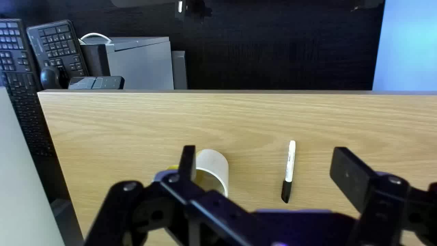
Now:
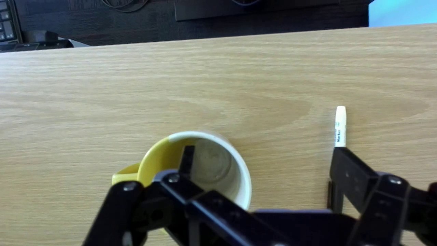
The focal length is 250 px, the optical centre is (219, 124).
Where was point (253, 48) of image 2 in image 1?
[240, 101]
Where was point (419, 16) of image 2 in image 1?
[419, 14]
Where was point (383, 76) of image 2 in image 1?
[321, 124]
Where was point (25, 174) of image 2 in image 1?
[104, 162]
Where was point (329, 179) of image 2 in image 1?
[284, 179]
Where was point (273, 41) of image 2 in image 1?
[253, 98]
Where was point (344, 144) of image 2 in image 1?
[292, 163]
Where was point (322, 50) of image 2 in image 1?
[283, 106]
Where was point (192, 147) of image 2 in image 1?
on the gripper
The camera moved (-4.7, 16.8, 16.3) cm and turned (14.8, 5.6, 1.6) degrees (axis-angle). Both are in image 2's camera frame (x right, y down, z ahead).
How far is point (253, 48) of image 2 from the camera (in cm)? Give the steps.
Match in image 1: (240, 101)
Lens distortion: small
Corrected for the turn = (240, 101) rotated by (-14.8, -5.6, -1.6) degrees = (216, 166)
Disparity in y = 166 - 48 = 118 px
Pixels from centre = 166 - 124 = 42 px
Depth = (focal length * move down - pixels from centre * move ahead) / disparity = (250 * 16.8 - 42 * 16.3) / 118 = (4200 - 684.6) / 118 = 3515.4 / 118 = 29.8 cm
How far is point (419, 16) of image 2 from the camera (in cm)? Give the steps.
Match in image 1: (419, 14)
Lens distortion: small
Corrected for the turn = (419, 14) rotated by (-14.8, -5.6, -1.6) degrees = (368, 85)
Disparity in y = 85 - 16 = 69 px
Pixels from centre = 85 - 124 = -39 px
Depth = (focal length * move down - pixels from centre * move ahead) / disparity = (250 * 16.8 - (-39) * 16.3) / 69 = (4200 - (-635.7)) / 69 = 4835.7 / 69 = 70.1 cm
